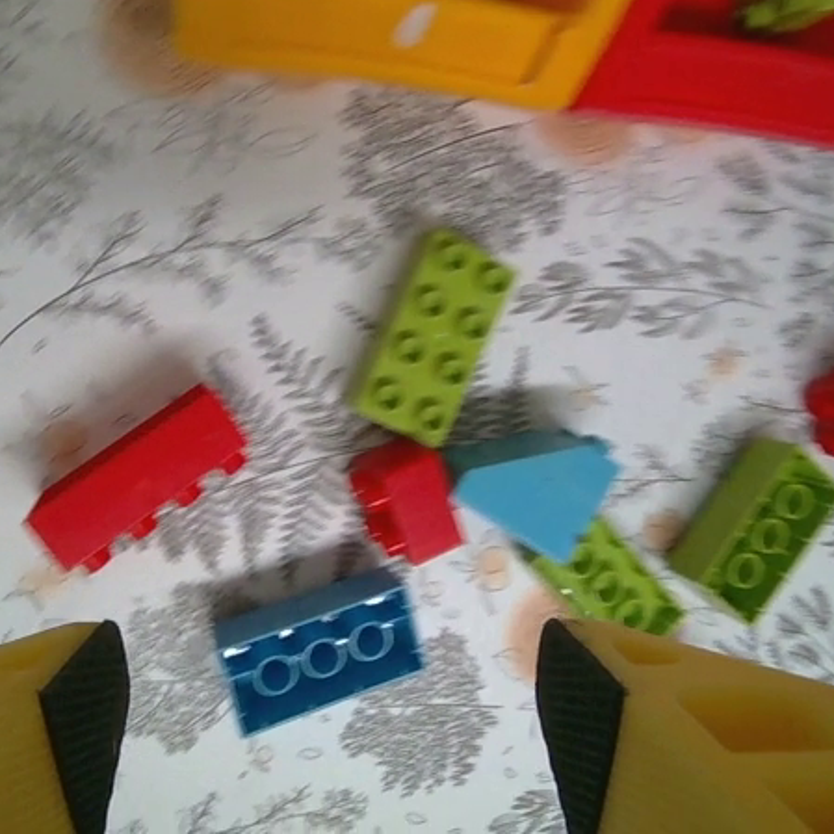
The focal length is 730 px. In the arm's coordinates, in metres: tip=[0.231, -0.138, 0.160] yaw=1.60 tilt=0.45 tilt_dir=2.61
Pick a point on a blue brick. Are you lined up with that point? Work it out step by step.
Blue brick: at (298, 656)
Where the gripper would land: (223, 478)
Gap right in the image ≈ 0.022 m
Gap up in the image ≈ -0.061 m
Image right, in the arm's axes = (cos(yaw), sin(yaw)) = (cos(1.60), sin(1.60)) = (-0.029, 1.000)
Image up, in the arm's axes = (-sin(yaw), cos(yaw)) = (-1.000, -0.029)
Move = gap right × image right + gap up × image up = 0.022 × (-0.029, 1.000) + (-0.061) × (-1.000, -0.029) = (0.060, 0.024) m
New position = tip + move = (0.231, -0.138) + (0.060, 0.024) = (0.291, -0.114) m
Distance to move = √(0.060² + 0.024²) = 0.065 m
Lined up (within 0.02 m)? 0.065 ≥ 0.02, so no
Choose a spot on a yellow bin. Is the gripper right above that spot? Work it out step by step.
Yellow bin: at (517, 26)
Where the gripper would land: (223, 478)
Gap right in the image ≈ 0.082 m
Gap up in the image ≈ 0.127 m
Image right, in the arm's axes = (cos(yaw), sin(yaw)) = (cos(1.60), sin(1.60)) = (-0.029, 1.000)
Image up, in the arm's axes = (-sin(yaw), cos(yaw)) = (-1.000, -0.029)
Move = gap right × image right + gap up × image up = 0.082 × (-0.029, 1.000) + 0.127 × (-1.000, -0.029) = (-0.129, 0.078) m
New position = tip + move = (0.231, -0.138) + (-0.129, 0.078) = (0.102, -0.060) m
Distance to move = √((-0.129)² + 0.078²) = 0.151 m
Lined up (within 0.02 m)? 0.151 ≥ 0.02, so no
